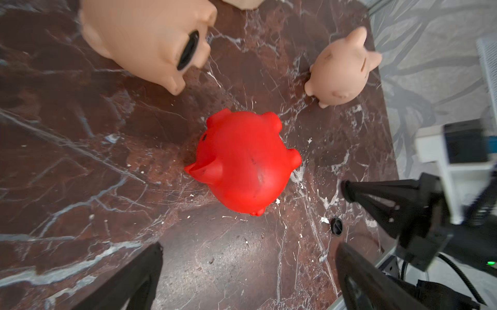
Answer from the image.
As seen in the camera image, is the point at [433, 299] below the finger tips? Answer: yes
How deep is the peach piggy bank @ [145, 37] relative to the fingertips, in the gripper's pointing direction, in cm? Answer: 11.0cm
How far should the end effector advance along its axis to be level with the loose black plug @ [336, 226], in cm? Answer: 20.4cm
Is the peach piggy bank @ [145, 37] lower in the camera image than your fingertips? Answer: no
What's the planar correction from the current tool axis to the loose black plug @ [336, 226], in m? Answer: 0.192m right, 0.209m down
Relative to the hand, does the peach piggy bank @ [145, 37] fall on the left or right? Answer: left
